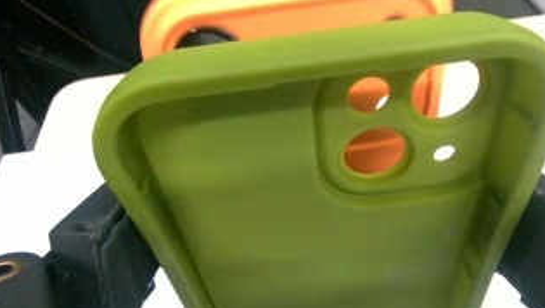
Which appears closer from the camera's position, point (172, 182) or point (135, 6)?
point (172, 182)

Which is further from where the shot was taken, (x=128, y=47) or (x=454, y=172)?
(x=128, y=47)

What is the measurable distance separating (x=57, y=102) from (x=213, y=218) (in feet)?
1.051

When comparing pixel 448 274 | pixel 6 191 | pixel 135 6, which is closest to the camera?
pixel 448 274

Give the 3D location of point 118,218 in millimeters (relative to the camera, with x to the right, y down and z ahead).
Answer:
(-29, 12, 73)

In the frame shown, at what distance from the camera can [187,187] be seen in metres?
0.074

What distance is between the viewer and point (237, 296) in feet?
0.300

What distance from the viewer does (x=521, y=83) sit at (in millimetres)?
61

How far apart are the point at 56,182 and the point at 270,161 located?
0.757 feet

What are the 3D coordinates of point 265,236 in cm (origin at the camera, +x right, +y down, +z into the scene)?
(-0.1, 1.8, 8.1)

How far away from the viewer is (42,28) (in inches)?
43.02

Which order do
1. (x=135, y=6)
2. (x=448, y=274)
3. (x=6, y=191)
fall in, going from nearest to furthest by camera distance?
(x=448, y=274)
(x=6, y=191)
(x=135, y=6)

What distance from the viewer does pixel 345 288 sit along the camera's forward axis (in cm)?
9.0

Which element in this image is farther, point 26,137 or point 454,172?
point 26,137

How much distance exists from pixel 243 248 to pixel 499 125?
57 millimetres

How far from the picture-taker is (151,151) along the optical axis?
0.229 ft

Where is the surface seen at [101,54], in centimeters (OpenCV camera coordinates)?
(-53.9, -31.4, 119.8)

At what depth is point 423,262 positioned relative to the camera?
0.086m

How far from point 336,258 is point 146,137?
0.160ft

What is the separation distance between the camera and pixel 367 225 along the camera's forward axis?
8.0 centimetres

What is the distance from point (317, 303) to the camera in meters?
0.093

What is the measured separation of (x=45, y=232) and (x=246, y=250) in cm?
19.7

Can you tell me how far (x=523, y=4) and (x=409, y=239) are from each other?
5.508ft
